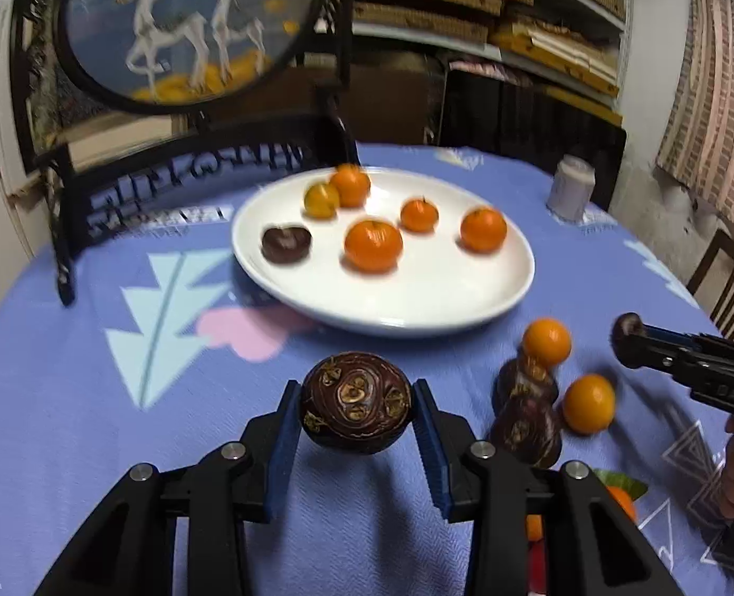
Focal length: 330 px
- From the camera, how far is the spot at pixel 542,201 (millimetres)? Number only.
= 462
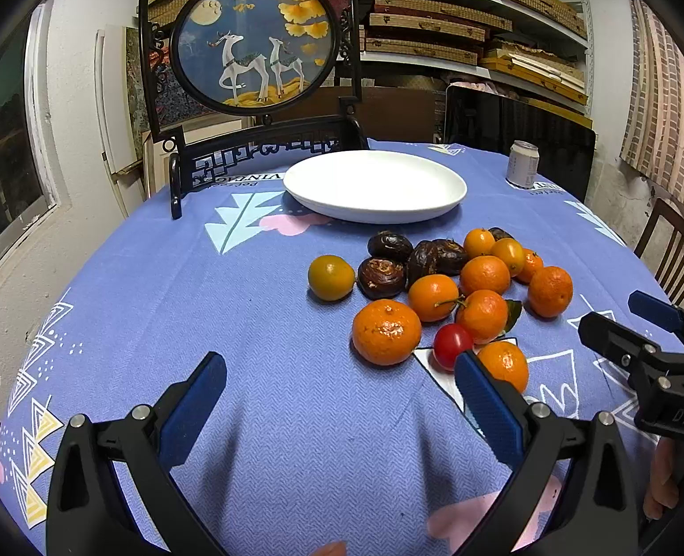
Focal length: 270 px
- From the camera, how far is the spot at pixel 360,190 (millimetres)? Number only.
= 384
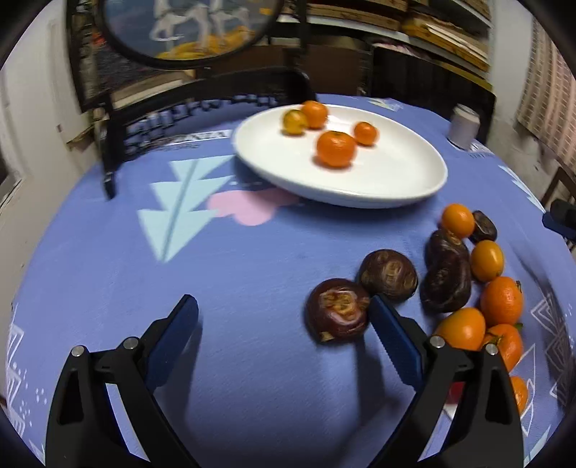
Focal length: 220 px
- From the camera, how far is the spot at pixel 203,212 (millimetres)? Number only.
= 194
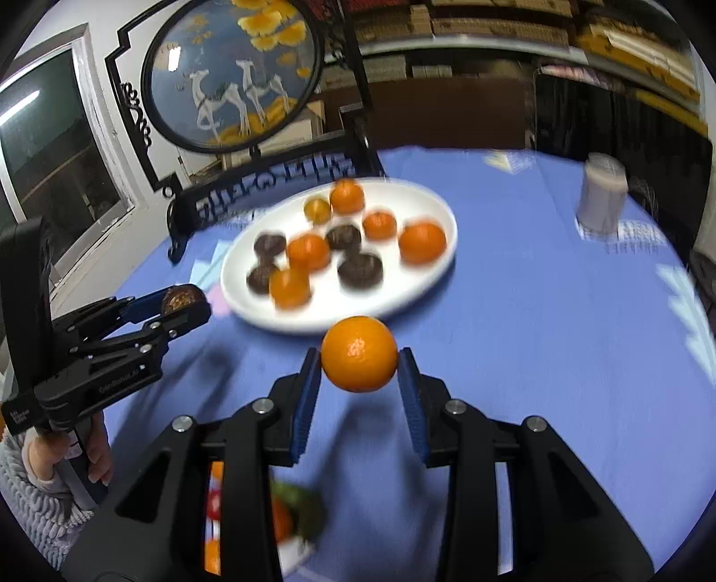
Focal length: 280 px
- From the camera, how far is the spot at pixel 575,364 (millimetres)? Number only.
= 155
